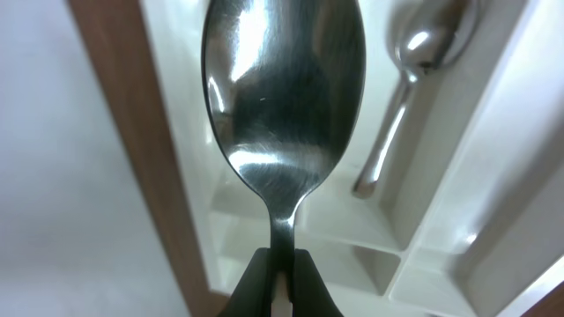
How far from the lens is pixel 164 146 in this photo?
359 mm

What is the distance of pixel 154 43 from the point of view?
22.1 cm

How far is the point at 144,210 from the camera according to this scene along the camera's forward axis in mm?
424

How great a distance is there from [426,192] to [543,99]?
104 mm

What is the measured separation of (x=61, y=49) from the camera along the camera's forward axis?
263 mm

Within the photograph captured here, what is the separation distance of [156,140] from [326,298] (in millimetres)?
341

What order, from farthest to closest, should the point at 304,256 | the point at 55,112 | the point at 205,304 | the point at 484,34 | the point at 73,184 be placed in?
the point at 205,304 → the point at 73,184 → the point at 55,112 → the point at 484,34 → the point at 304,256

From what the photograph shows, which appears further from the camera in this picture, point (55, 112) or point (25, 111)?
point (55, 112)

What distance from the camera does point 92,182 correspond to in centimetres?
32.7

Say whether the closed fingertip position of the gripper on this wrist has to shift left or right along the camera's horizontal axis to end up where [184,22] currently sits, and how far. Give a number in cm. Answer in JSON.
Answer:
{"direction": "left", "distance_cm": 6.9}

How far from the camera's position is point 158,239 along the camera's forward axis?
0.469 m

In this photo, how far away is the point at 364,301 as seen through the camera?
0.370 m

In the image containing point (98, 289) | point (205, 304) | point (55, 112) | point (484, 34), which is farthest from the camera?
point (205, 304)

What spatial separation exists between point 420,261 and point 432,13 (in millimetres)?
273

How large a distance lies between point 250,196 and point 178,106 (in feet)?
0.402

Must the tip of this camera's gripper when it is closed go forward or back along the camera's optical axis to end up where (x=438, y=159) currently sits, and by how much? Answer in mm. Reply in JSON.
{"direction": "forward", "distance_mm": 137}

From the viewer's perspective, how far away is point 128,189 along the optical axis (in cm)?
38.2

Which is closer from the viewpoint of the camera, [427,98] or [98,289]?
[427,98]

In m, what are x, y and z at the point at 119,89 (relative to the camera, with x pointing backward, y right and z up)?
(-0.318, -0.179, 0.076)

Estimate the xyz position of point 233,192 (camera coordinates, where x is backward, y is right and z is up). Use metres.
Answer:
(-0.313, -0.050, -0.038)

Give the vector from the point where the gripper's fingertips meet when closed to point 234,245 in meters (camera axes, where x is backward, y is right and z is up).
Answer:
(-0.272, -0.057, -0.078)

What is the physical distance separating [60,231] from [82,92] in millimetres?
148

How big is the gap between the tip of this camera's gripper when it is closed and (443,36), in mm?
189

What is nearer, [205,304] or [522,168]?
[522,168]

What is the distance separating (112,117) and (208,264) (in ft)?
0.779

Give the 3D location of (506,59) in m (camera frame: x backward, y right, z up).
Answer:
(-0.176, 0.141, 0.061)

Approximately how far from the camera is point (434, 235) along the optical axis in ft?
1.037
